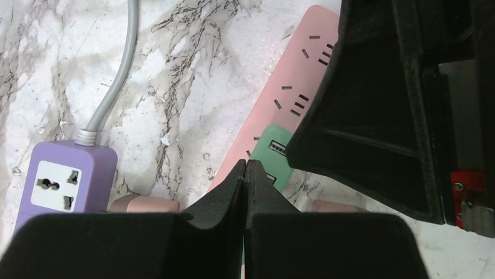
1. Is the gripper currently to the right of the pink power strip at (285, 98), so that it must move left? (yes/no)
no
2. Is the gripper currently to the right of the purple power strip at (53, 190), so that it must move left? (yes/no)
yes
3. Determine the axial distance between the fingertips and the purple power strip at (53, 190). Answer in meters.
0.014 m
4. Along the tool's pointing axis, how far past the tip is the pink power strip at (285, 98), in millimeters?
63 mm
